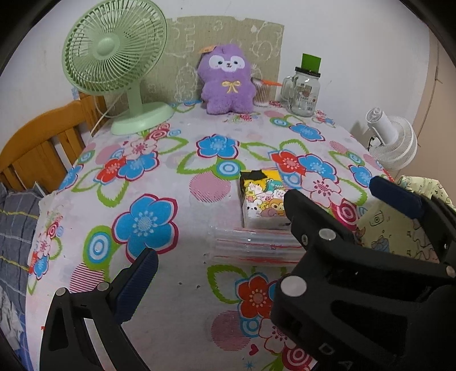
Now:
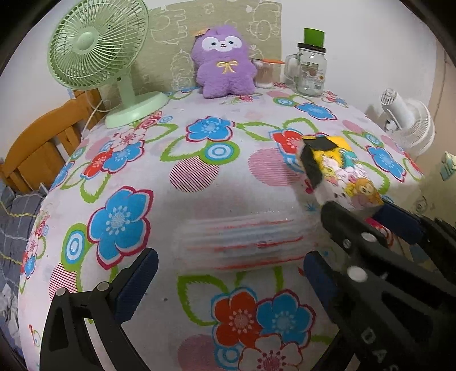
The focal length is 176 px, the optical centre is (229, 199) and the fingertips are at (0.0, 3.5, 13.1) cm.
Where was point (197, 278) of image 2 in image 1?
[223, 268]
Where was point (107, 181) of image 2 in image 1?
[126, 187]
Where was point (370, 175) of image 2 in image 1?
[349, 190]
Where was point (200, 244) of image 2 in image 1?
[223, 243]
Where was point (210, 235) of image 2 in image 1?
[232, 236]
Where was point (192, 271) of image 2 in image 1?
[218, 262]
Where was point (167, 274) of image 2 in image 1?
[199, 267]
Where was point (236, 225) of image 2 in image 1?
[251, 230]
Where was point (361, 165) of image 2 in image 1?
[343, 182]
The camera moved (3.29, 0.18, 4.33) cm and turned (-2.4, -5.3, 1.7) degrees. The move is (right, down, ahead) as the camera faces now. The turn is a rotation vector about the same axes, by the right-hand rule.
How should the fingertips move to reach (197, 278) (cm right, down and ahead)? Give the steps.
Same point in image 1: (223, 268)
Lens distortion: small
With the camera's turn undone = (223, 268) rotated by (2.4, 5.3, -1.7) degrees = (241, 260)
Shift in x = 241 - 197 = 44 px
Pixels from centre = 241 - 229 = 12 px
Depth = (focal length * move right - pixels from centre * move ahead) / shift = (176 * 3.29 - 12 * 4.33) / 44 = (579.04 - 51.96) / 44 = 527.08 / 44 = 12.0 cm
Right of the camera ~ -2.4 cm
Down from the camera ~ 5.9 cm
From the fingertips = (right, down, depth) - fingertips = (-2.4, 5.9, 12.0) - (0.0, 3.5, 13.1) = (-2.4, 2.4, -1.1) cm
Between the fingers? no
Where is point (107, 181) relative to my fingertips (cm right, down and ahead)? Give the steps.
Same point in image 1: (126, 187)
Lens distortion: too large to triangulate
Depth ~ 18.7 cm
Right of the camera ~ -15.9 cm
Down from the camera ~ -2.3 cm
From the fingertips = (right, down, depth) - fingertips = (-15.9, -2.3, 18.7) - (0.0, 3.5, 13.1) = (-15.9, -5.8, 5.6) cm
Between the fingers? no
